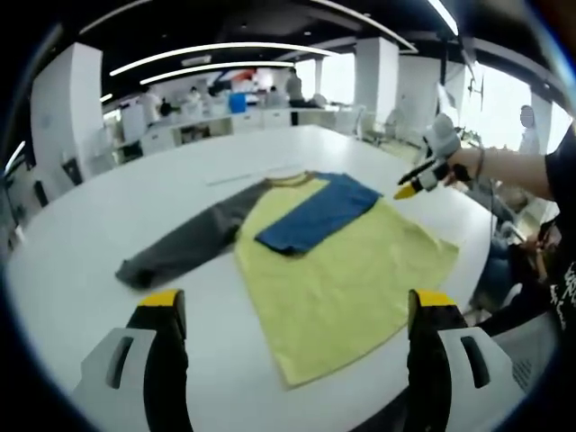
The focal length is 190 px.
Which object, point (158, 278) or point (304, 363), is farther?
point (158, 278)

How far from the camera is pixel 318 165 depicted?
59.6cm

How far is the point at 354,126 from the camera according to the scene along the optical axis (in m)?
2.46

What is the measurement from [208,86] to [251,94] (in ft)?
4.73

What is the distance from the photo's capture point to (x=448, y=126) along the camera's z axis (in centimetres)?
23.8

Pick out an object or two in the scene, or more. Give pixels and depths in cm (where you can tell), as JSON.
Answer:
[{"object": "shirt", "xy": [346, 270], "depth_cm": 26.2}, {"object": "white table", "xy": [80, 261]}]

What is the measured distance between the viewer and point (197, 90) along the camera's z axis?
174.04 inches

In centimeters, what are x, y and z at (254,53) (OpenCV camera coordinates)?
(-131.6, -510.7, 452.0)

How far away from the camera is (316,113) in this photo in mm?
3009

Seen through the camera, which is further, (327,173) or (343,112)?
(343,112)

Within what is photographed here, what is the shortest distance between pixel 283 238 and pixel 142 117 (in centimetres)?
239.0

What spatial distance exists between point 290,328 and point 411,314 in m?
0.15

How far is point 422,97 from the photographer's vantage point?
10.426 ft

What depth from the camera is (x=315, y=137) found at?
3.010ft

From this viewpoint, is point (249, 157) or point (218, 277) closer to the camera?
point (218, 277)

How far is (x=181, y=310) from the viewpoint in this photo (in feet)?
0.27

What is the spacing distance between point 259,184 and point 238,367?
404mm

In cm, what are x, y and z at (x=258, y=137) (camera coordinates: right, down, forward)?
(-18.3, -37.5, 90.7)
